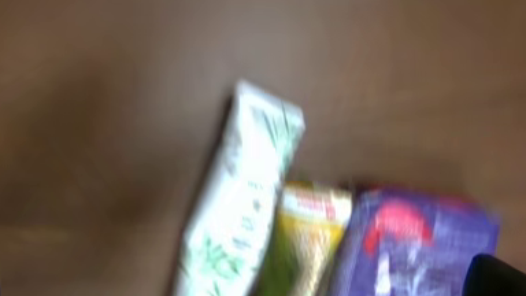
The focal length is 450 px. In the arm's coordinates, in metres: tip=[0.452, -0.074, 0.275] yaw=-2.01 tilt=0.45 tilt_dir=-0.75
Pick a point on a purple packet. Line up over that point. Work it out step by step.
Purple packet: pixel (417, 236)
Spot straight below the gripper: (172, 151)
Gap right in the picture ~ 0.191 m
Gap up in the picture ~ -0.064 m
Picture right, in the arm's axes = (cos(yaw), sin(yaw)) = (cos(-2.01), sin(-2.01)) = (-0.425, -0.905)
Picture up, in the arm's axes = (-sin(yaw), cos(yaw)) = (0.905, -0.425)
Move = gap right * picture right + gap up * picture up = 0.191 * (-0.425, -0.905) + (-0.064) * (0.905, -0.425) = (-0.139, -0.146) m
Target = tip + move = (0.452, -0.074) + (-0.139, -0.146) = (0.313, -0.220) m
Length of the move = sqrt((-0.139)**2 + (-0.146)**2) = 0.202 m
Lined up before moving (within 0.02 m)? 0.202 >= 0.02, so no
